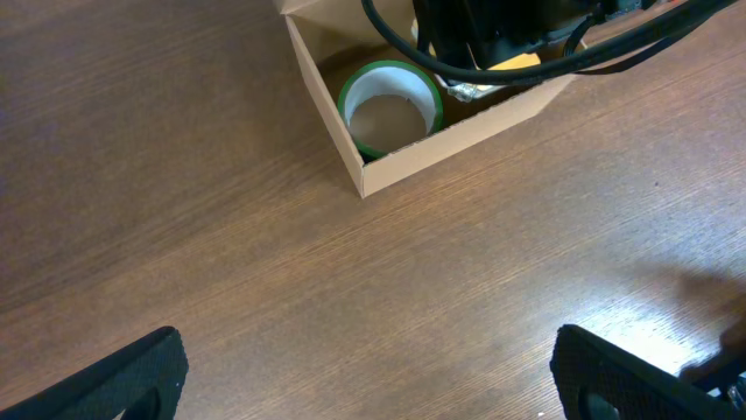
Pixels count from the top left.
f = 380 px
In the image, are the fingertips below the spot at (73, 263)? yep
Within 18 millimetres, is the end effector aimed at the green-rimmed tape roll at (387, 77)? nope
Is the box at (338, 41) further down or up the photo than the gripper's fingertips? up
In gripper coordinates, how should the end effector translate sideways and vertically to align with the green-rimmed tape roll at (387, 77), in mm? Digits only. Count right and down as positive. [13, -29]
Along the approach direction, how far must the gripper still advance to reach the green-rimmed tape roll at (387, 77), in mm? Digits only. 294
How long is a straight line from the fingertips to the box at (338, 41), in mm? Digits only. 314
